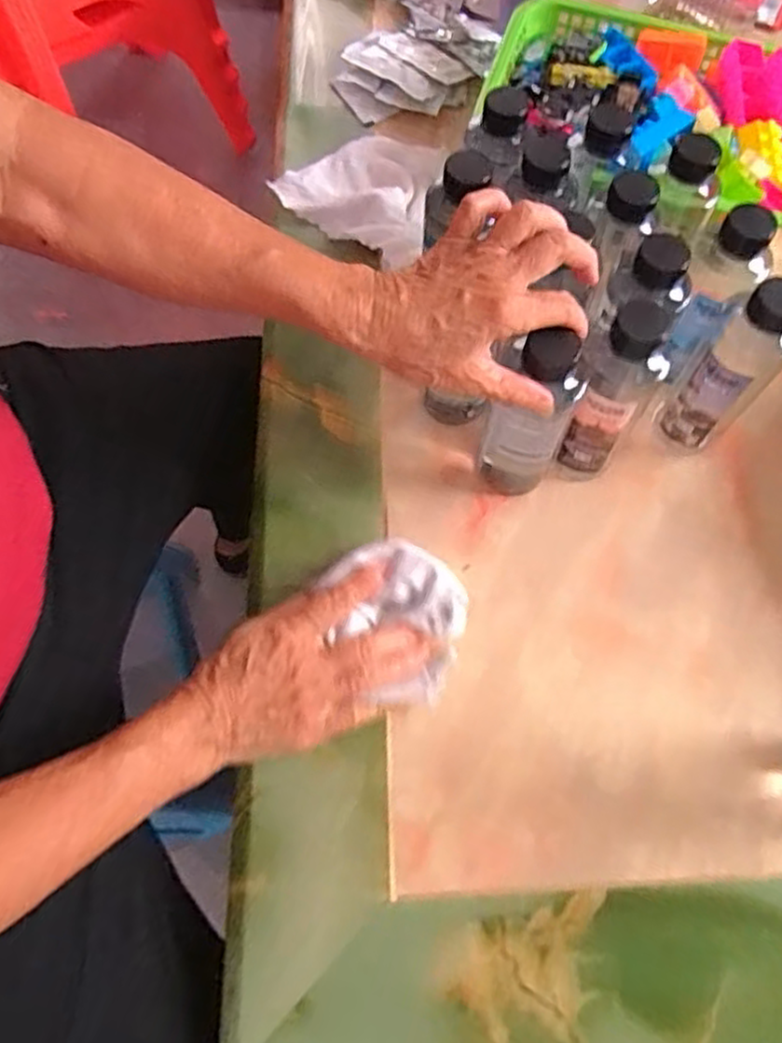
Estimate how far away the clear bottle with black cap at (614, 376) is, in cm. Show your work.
Endpoints: (659, 301), (570, 476)
Physical size: about 13.3 cm
Apparent size = sqrt((659 - 570)^2 + (476 - 301)^2) = 196 px
Focal length: about 740 px
Distance = focal length * physical size / apparent size = 740 * 13.3 / 196 = 50.2 cm
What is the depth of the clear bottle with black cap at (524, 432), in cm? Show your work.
Endpoints: (564, 329), (498, 493)
Physical size: about 11.8 cm
Apparent size = sqrt((564 - 498)^2 + (493 - 329)^2) = 177 px
Distance = focal length * physical size / apparent size = 740 * 11.8 / 177 = 49.3 cm
